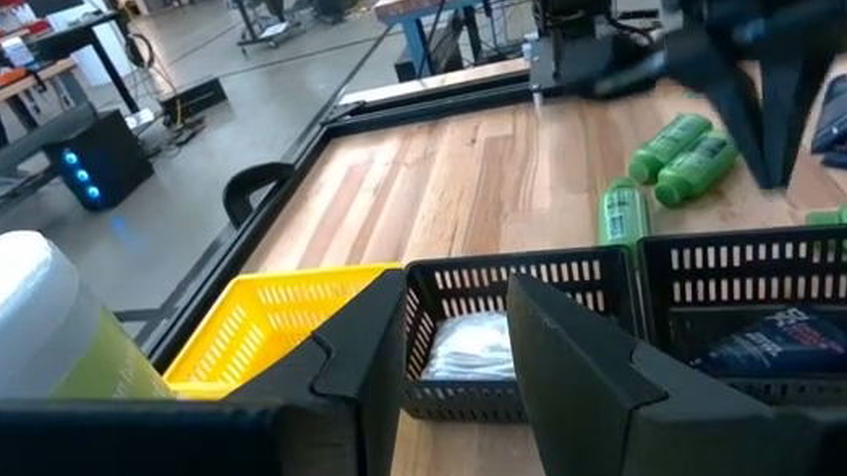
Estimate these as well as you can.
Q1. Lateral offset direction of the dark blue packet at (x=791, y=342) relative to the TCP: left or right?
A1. right

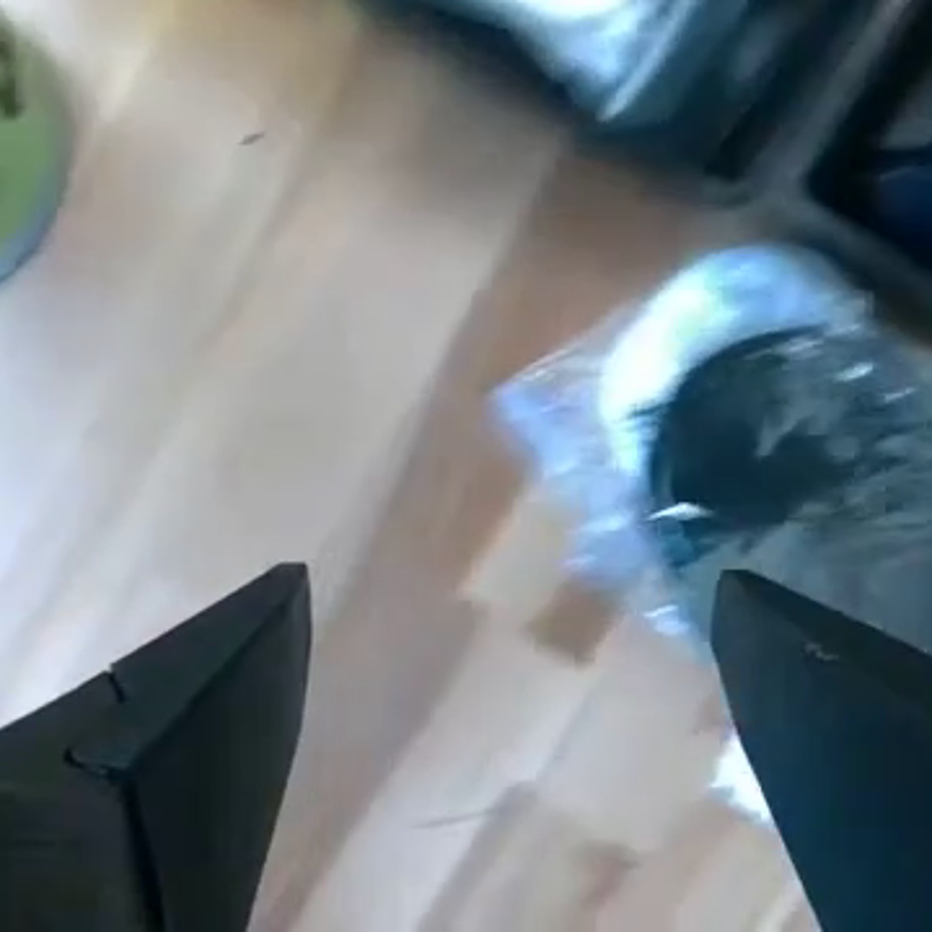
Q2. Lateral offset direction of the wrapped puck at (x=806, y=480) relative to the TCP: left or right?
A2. right

